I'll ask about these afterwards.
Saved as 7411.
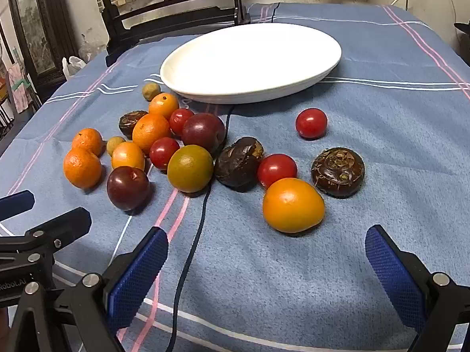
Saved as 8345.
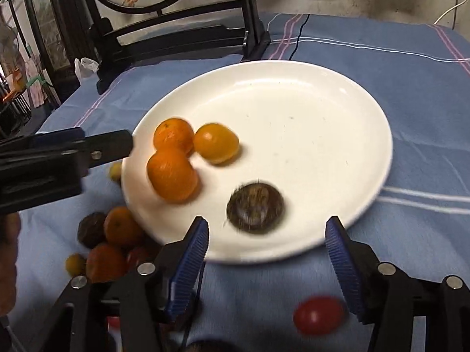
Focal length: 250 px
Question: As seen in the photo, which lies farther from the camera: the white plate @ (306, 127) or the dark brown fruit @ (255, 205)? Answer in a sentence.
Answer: My answer is the white plate.

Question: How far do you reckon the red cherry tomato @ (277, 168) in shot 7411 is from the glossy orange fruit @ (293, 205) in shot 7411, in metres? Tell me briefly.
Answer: Best guess: 0.037 m.

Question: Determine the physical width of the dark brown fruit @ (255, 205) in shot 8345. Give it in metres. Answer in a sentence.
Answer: I'd put it at 0.041 m.

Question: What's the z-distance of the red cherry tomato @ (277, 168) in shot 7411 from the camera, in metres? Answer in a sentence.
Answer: It's roughly 0.179 m from the lens.

